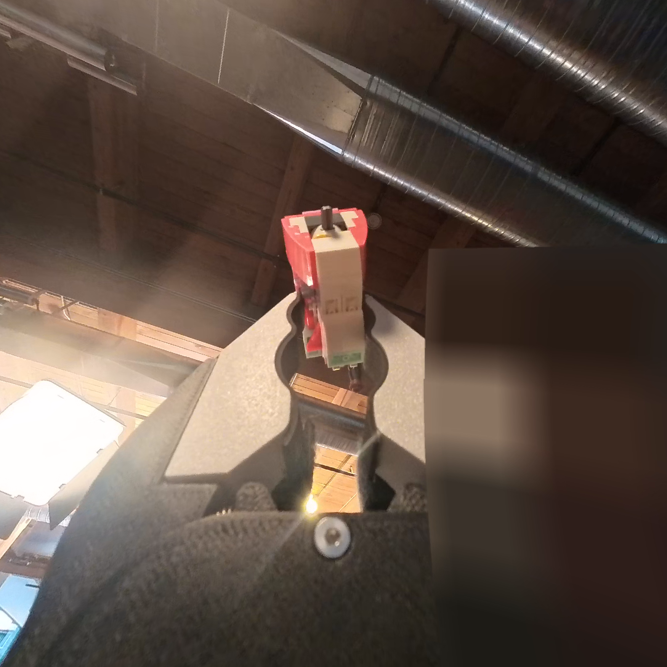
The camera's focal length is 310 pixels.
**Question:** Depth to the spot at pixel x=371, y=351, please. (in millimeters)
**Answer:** 105 mm

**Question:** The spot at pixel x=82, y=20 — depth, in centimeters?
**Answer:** 142 cm

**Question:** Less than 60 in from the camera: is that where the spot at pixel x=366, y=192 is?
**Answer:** no

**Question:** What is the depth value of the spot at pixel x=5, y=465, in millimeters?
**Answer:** 710 mm

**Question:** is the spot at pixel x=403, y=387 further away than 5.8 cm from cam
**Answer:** yes

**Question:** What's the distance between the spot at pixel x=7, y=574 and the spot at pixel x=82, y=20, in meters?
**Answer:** 6.71 m

